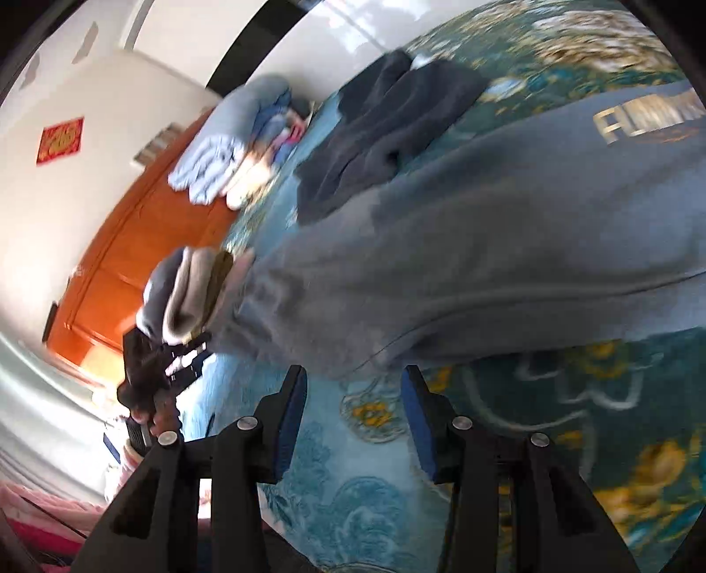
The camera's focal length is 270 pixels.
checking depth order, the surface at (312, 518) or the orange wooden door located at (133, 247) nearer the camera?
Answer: surface at (312, 518)
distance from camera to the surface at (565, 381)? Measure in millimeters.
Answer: 110
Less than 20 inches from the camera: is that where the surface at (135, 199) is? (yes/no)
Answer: No.
